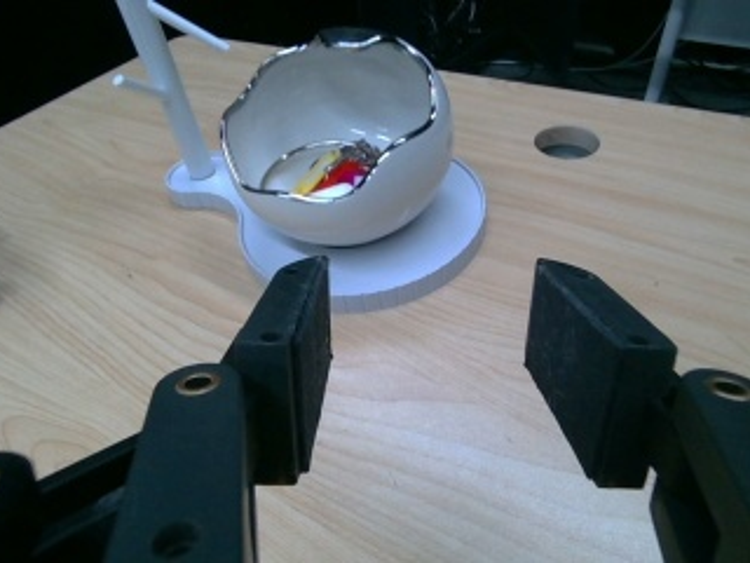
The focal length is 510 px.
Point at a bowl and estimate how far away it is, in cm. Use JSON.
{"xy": [336, 123], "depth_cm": 35.8}
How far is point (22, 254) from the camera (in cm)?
38.0
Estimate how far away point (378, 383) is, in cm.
26.4
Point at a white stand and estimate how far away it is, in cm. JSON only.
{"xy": [390, 270], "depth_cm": 30.1}
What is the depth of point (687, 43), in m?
1.80
